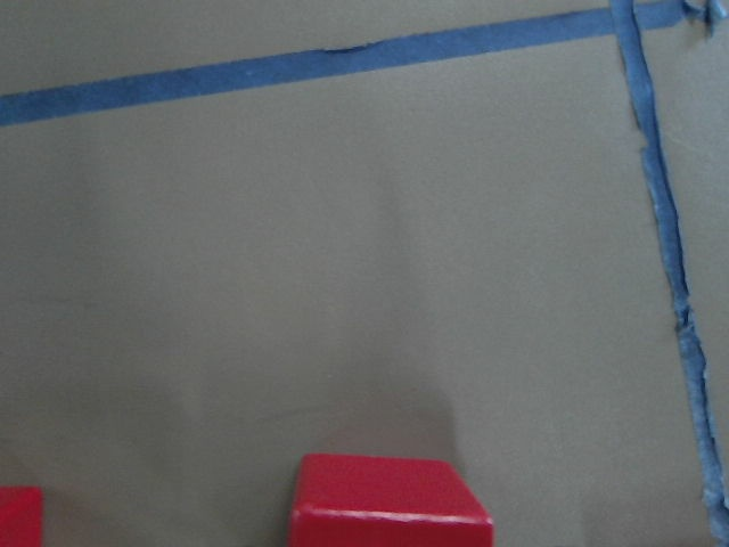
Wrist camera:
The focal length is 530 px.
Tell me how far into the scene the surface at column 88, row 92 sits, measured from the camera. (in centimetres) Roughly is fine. Approx. 18cm
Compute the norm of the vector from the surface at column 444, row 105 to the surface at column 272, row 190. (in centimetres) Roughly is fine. Approx. 7cm
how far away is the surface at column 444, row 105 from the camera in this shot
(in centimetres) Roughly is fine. Approx. 19cm
